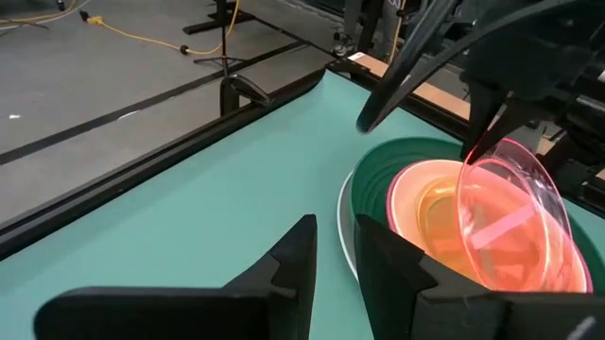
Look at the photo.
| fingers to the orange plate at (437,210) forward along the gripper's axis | 19 cm |
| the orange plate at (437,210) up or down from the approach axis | down |
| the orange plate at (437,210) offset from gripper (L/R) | right by 12 cm |
